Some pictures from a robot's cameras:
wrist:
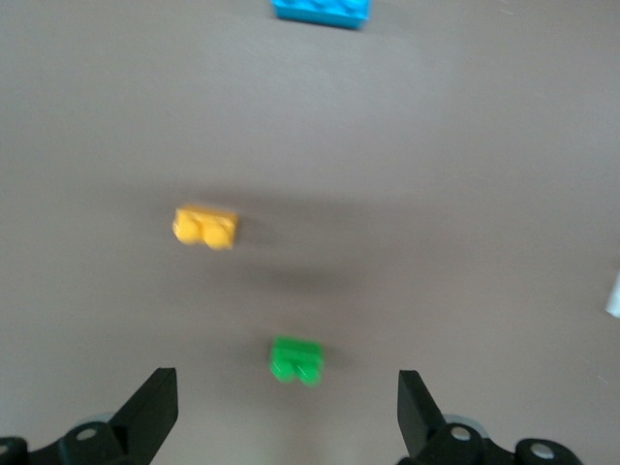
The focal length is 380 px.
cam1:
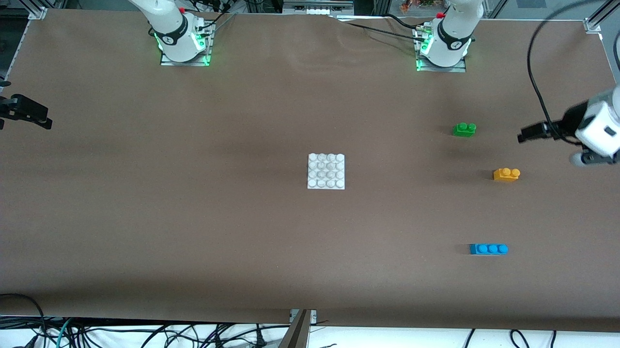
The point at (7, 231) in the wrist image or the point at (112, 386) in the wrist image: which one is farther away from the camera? The point at (112, 386) in the wrist image.
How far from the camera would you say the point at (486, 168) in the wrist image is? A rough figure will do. 460 mm.
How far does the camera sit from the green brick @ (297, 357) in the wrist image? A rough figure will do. 475 mm.
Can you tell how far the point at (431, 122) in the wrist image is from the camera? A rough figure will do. 441 mm.
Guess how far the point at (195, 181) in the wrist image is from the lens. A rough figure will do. 446 mm.
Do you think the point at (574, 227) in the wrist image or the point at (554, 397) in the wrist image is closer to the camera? The point at (574, 227) in the wrist image.
